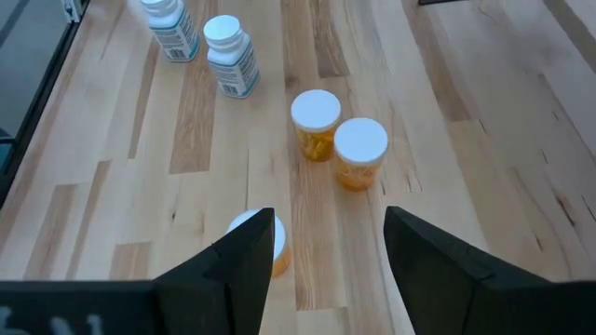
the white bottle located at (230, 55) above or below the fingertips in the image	above
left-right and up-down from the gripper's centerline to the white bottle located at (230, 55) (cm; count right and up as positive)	(-8.8, 5.7)
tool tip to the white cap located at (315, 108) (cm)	18.4
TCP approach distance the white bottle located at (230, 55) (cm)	25.2
